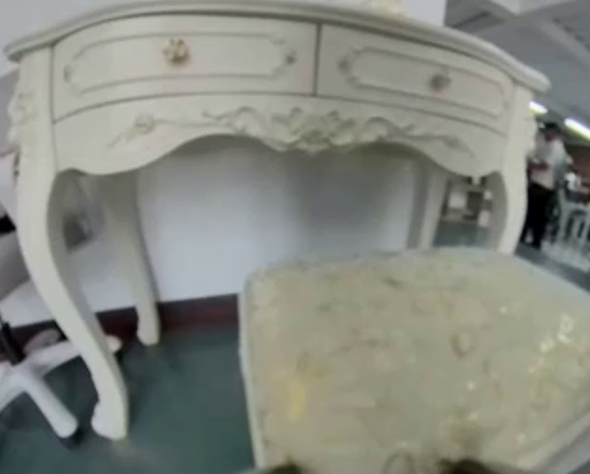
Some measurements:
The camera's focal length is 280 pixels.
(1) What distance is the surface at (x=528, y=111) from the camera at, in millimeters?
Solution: 487 millimeters
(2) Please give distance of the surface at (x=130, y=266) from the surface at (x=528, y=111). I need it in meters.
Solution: 1.050 meters
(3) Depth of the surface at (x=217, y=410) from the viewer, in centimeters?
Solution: 56.6 centimeters
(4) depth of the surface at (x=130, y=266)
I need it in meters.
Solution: 0.801 meters
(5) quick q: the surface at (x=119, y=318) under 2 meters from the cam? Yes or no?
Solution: yes
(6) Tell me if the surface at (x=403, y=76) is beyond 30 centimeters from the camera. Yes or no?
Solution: yes
